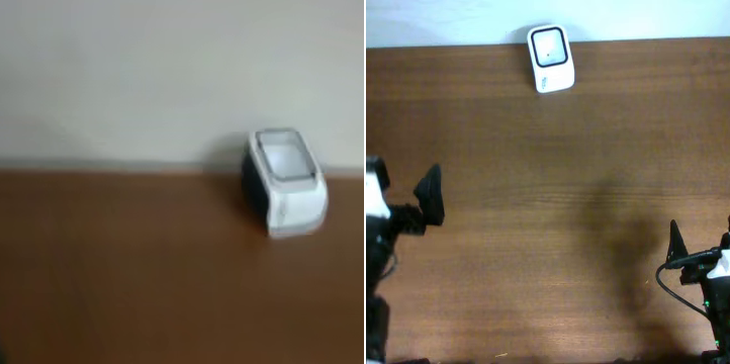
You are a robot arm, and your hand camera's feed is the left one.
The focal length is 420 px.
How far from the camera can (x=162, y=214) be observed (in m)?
0.562

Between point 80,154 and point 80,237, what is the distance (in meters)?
0.147

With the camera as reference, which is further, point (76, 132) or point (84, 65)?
point (76, 132)

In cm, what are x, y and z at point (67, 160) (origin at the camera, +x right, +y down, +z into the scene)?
(-16.4, -3.1, 61.6)

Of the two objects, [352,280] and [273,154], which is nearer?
[352,280]

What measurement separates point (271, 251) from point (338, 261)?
0.090 metres

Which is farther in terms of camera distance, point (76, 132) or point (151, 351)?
point (76, 132)

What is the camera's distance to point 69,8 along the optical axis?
48.4 cm

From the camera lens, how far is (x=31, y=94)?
1.791ft

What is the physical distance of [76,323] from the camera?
0.424m

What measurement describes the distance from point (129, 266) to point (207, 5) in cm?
32.1

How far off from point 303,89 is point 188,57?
0.572ft

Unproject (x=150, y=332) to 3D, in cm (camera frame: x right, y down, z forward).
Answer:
(-3.1, 15.1, 42.5)

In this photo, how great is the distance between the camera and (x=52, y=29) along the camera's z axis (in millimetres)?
497

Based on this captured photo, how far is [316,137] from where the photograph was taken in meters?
0.644

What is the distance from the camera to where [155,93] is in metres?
0.564

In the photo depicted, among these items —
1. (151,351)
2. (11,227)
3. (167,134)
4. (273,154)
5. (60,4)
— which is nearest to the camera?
(151,351)

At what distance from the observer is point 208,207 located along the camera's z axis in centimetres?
58.5

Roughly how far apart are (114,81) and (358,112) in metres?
0.365

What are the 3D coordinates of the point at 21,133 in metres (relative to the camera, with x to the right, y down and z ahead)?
(-0.217, -0.066, 0.580)

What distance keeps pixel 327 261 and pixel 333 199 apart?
13.6 centimetres

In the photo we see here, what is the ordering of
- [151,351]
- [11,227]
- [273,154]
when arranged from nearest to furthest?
[151,351] → [11,227] → [273,154]

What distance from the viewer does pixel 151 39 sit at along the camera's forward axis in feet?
1.695
